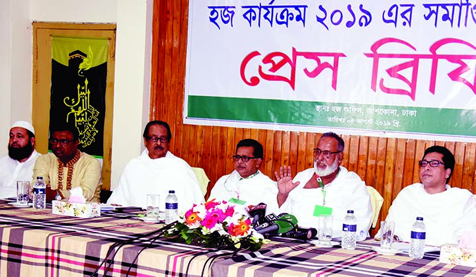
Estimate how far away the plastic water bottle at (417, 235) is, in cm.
294.7
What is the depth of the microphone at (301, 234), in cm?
330.9
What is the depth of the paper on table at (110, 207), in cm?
404.7
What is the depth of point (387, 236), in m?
3.059
